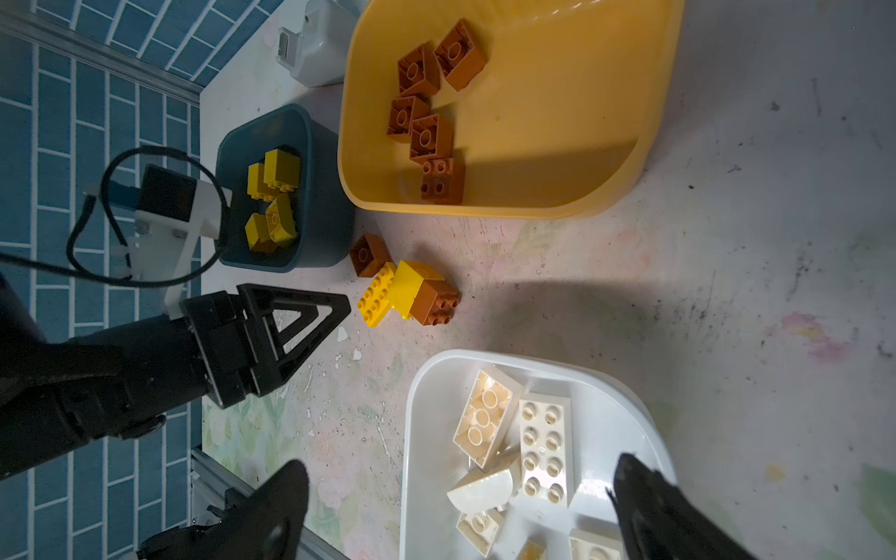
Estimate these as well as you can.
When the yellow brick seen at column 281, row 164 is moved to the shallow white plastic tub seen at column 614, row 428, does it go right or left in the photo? right
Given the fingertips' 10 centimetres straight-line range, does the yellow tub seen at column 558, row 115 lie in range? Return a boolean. false
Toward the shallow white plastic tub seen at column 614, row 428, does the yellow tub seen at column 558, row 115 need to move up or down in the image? down
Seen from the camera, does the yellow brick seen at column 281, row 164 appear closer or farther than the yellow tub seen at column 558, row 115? farther
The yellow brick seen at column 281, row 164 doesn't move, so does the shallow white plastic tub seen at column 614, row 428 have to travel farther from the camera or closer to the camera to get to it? farther
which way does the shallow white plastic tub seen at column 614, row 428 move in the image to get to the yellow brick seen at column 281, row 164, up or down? up
